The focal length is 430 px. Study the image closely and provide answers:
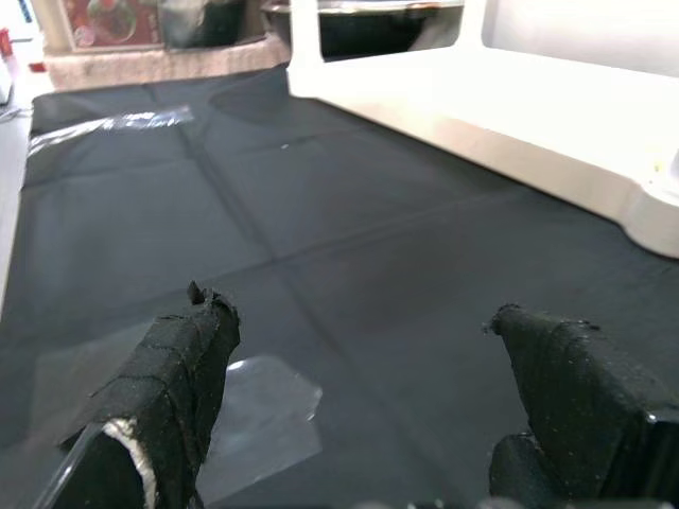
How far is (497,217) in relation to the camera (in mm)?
284

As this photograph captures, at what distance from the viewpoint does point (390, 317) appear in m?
0.202

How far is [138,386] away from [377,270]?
0.577ft

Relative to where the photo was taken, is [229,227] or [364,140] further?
[364,140]

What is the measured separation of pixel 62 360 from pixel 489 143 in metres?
0.328

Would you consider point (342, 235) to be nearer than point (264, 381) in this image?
No

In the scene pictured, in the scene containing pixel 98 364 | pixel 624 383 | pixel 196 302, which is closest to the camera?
pixel 624 383

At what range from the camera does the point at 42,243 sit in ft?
0.834

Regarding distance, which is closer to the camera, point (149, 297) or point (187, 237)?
point (149, 297)

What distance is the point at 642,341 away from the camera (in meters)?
0.189

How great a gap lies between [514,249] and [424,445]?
0.142 metres

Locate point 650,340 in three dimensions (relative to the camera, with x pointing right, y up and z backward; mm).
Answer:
(134, -37, -190)

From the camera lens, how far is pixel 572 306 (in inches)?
8.18

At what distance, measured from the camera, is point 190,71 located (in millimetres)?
940

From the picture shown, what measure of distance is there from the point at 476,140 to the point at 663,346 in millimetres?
228

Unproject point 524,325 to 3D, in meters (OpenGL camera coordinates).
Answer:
(0.038, -0.015, -0.093)

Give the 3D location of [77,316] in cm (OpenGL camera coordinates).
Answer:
(-12.5, -2.9, -20.2)

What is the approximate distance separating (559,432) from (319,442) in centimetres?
9.0

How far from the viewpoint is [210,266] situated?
235mm

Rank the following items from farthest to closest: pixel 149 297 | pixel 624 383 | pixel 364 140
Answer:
pixel 364 140 > pixel 149 297 > pixel 624 383

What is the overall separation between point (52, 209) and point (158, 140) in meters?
0.141

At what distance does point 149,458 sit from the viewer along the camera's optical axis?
6.3 centimetres

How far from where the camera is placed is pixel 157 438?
64 millimetres
